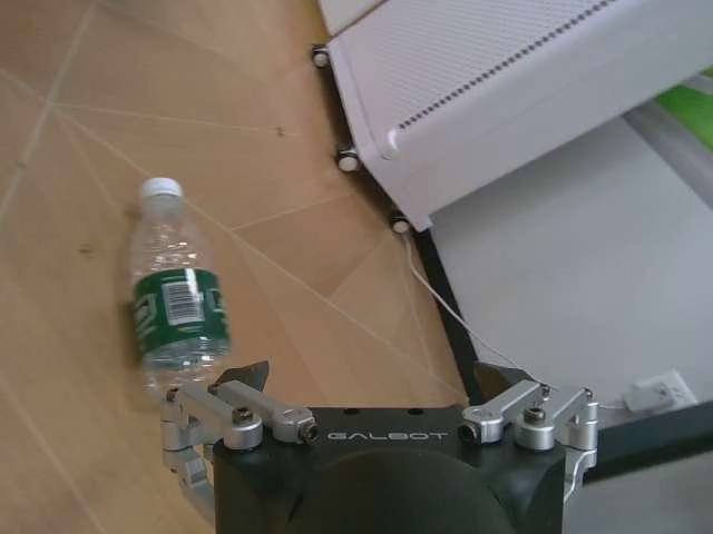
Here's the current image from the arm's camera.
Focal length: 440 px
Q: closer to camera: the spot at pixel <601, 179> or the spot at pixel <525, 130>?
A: the spot at pixel <525, 130>
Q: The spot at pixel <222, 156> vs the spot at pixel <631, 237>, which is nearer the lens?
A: the spot at pixel <222, 156>
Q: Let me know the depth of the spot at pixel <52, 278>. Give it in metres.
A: 0.284 m
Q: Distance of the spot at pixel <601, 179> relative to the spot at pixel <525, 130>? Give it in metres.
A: 0.345 m
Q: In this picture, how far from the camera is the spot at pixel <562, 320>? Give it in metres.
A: 1.060 m
